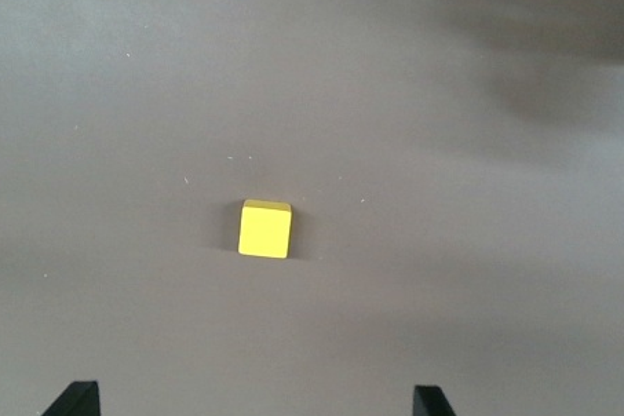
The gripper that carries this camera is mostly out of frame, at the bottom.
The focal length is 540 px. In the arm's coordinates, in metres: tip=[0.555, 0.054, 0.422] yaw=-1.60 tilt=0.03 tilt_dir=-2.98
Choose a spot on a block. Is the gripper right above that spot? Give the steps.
Block: pixel (266, 230)
Spot straight below the gripper: (280, 206)
Error right in the picture ≈ -0.014 m
Error up in the picture ≈ -0.022 m
Picture right, in the arm's axes = (cos(yaw), sin(yaw)) = (cos(-1.60), sin(-1.60)) = (-0.029, -1.000)
Picture up, in the arm's axes = (-sin(yaw), cos(yaw)) = (1.000, -0.029)
Move = error right · picture right + error up · picture up = -0.014 · (-0.029, -1.000) + (-0.022) · (1.000, -0.029) = (-0.022, 0.015) m
Goal = tip + move = (0.555, 0.054) + (-0.022, 0.015) = (0.533, 0.069) m
Length of the move = √((-0.022)² + 0.015²) = 0.027 m
Lined up (within 0.02 m)? 0.027 ≥ 0.02, so no
